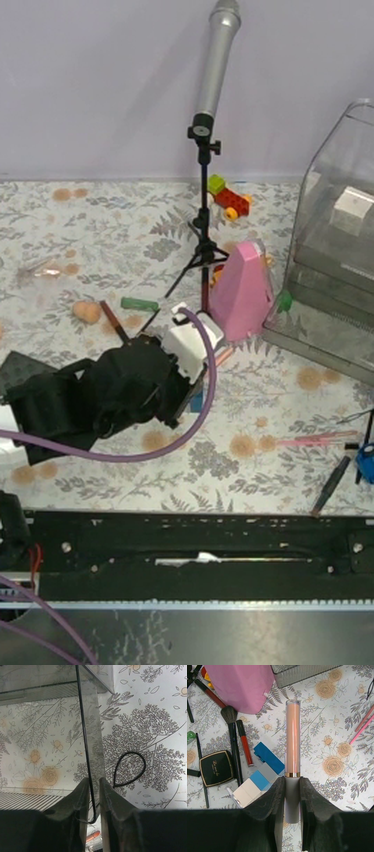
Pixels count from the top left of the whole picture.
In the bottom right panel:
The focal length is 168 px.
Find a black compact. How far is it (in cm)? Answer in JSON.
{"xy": [215, 768], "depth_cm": 33.4}
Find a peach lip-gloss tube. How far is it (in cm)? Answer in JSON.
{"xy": [292, 735], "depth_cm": 14.3}
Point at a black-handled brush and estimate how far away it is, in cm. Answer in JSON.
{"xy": [231, 731], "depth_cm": 35.4}
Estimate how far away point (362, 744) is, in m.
0.346
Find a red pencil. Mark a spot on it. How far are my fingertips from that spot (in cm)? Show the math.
Where the fingertips would meet: pixel (294, 781), depth ≈ 14.9 cm
Red pencil: pixel (244, 745), depth ≈ 34.8 cm
Forward = object depth - fingertip depth = 34.8 - 14.9 = 19.9 cm
Right of the fingertips ≈ -10.6 cm
Down from the fingertips ≈ -5.1 cm
Total distance = √(forward² + right² + down²) = √(19.9² + (-10.6)² + (-5.1)²) = 23.1 cm
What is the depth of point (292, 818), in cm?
14.3
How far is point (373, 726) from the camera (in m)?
0.351
